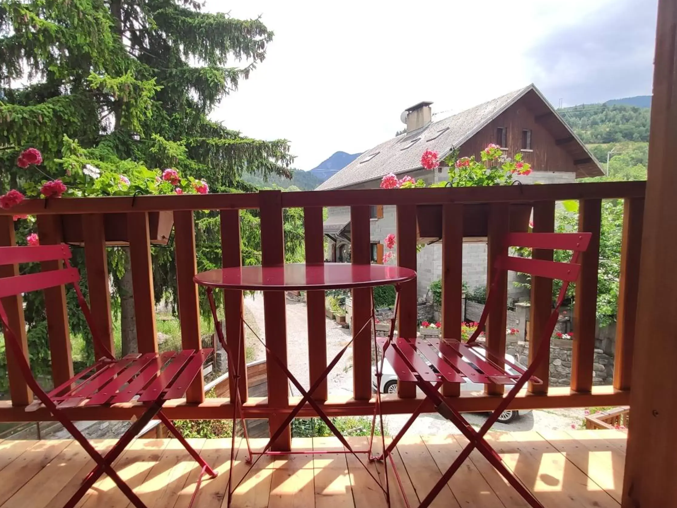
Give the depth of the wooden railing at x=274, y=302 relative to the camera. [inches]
70.9

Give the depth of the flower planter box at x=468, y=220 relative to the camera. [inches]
73.9

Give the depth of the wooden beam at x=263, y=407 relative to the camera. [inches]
72.9

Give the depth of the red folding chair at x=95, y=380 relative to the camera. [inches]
59.2

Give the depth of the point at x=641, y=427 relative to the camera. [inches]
38.9

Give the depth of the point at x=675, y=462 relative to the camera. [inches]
36.9

